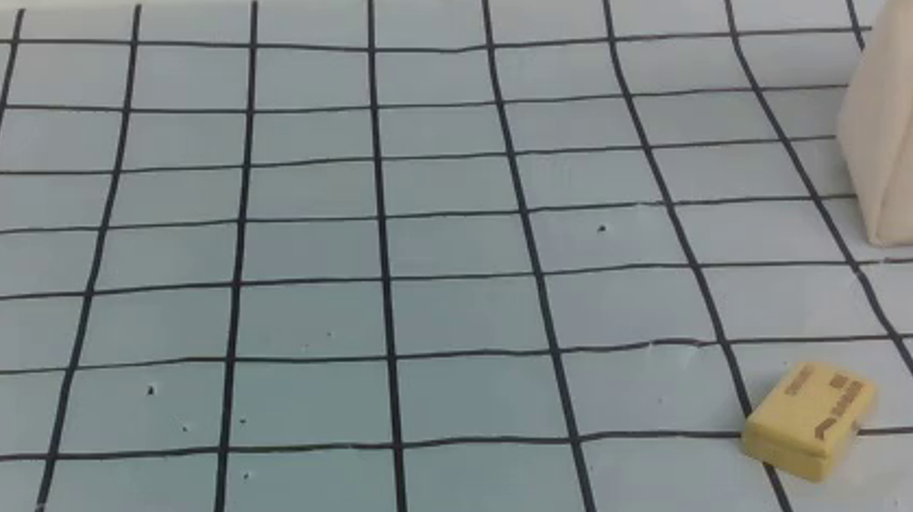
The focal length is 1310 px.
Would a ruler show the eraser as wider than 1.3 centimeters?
yes
